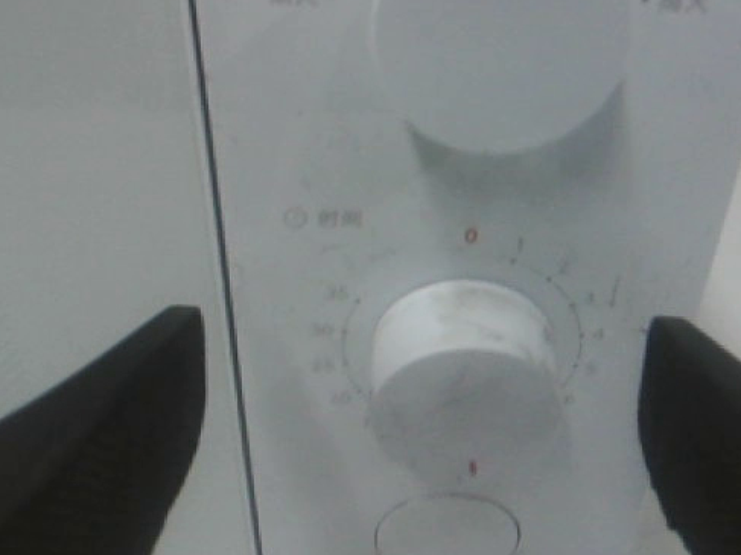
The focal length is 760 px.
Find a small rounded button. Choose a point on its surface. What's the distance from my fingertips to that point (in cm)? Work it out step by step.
Where the fingertips would meet: at (434, 364), depth ≈ 12.0 cm
Small rounded button: at (449, 532), depth ≈ 18.3 cm
Forward = object depth - fingertip depth = 18.3 - 12.0 = 6.3 cm
Right of the fingertips ≈ 0.4 cm
Down from the fingertips ≈ 5.6 cm
Straight-line distance = √(forward² + right² + down²) = √(6.3² + 0.4² + 5.6²) = 8.4 cm
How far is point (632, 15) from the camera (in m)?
0.10
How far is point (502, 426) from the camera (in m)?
0.14
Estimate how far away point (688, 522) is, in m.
0.10
